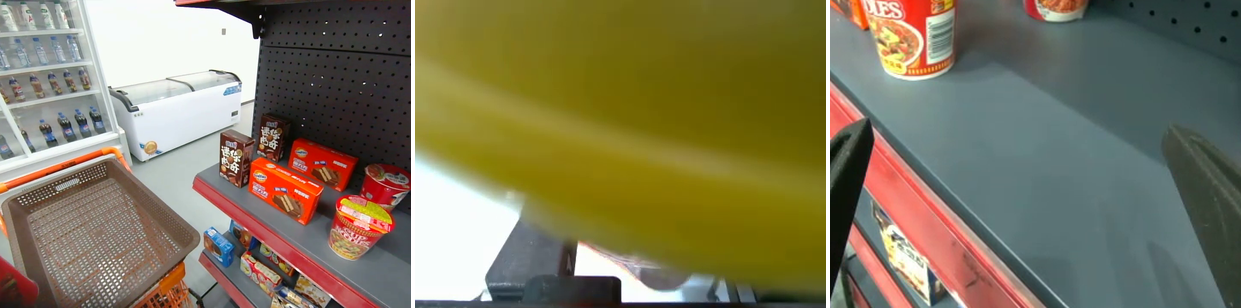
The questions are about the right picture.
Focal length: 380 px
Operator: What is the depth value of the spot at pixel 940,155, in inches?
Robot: 9.5 inches
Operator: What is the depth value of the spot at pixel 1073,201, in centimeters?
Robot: 22.9 centimeters
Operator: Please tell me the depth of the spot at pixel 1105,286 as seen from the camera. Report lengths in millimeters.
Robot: 198 millimeters
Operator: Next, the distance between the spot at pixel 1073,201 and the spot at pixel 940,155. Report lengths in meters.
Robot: 0.090 meters
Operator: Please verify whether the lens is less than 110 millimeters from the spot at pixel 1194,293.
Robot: no
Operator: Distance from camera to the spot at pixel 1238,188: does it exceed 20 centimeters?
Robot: no
